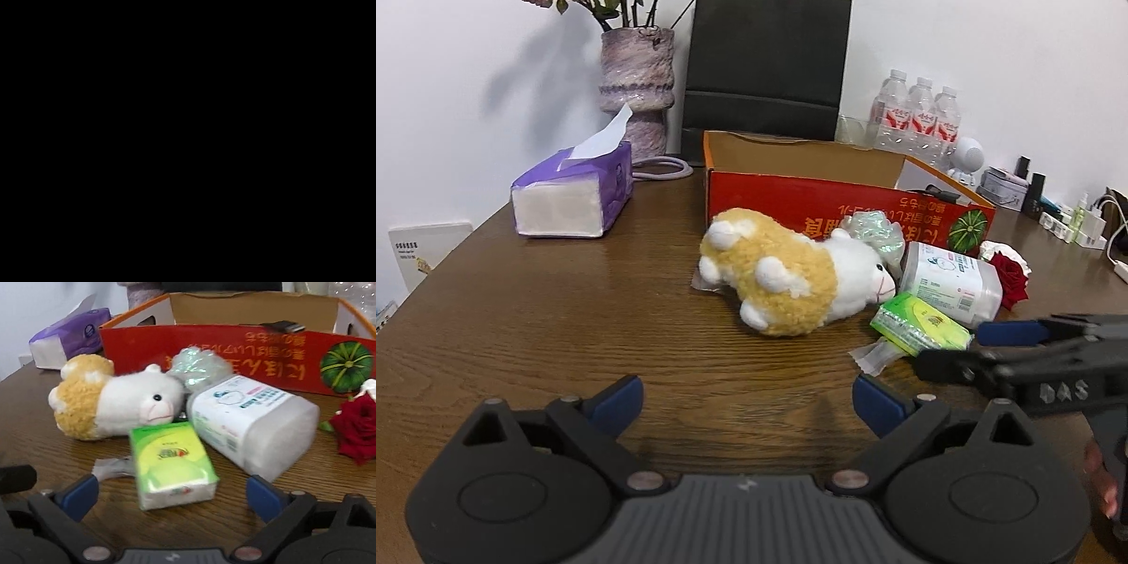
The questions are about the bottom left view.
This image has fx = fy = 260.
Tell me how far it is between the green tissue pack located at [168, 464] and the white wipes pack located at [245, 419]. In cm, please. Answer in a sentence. The Euclidean distance from the green tissue pack located at [168, 464] to the white wipes pack located at [245, 419] measures 5.7 cm.
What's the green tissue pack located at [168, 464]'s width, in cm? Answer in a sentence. The physical width of the green tissue pack located at [168, 464] comes out to 4.9 cm.
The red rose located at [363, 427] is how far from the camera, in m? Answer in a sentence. Measured from the camera, the red rose located at [363, 427] is 0.153 m away.
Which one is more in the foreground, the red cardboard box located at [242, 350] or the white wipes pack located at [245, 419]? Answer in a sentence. Between the red cardboard box located at [242, 350] and the white wipes pack located at [245, 419], the lens is nearest to the white wipes pack.
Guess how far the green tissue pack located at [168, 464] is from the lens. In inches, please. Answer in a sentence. Looking through the camera, the green tissue pack located at [168, 464] is about 6.5 in away.
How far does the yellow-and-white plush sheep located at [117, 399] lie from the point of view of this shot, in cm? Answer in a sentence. The distance between the lens and the yellow-and-white plush sheep located at [117, 399] is 20.9 cm.
